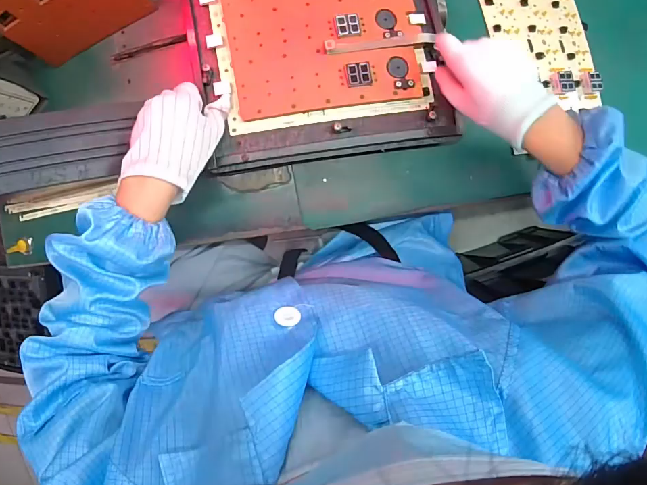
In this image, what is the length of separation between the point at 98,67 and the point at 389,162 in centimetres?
37.3

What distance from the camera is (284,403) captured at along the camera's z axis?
8.97 inches

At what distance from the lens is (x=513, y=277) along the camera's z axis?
869 mm

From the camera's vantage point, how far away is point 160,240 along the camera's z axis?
32.5 cm

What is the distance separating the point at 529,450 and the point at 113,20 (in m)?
0.554

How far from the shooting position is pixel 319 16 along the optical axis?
37.9 centimetres

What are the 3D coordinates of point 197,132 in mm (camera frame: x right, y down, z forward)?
(-108, -97, 345)

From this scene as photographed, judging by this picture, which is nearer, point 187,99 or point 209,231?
point 187,99

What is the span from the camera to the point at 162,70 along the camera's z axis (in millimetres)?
428

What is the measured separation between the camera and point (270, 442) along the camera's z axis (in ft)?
0.695

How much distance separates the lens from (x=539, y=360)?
0.234m

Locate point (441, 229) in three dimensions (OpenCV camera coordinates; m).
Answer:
(0.179, -0.018, 0.608)

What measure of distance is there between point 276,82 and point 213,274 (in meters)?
0.288

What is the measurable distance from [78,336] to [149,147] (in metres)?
0.172

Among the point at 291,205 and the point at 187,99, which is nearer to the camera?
the point at 187,99

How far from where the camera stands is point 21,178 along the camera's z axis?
12.43 inches

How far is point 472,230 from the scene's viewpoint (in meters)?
1.240

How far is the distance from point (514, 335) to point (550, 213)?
127mm

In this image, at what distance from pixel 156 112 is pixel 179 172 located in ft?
0.192

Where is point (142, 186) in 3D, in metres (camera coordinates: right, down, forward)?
(-0.149, -0.047, 0.319)
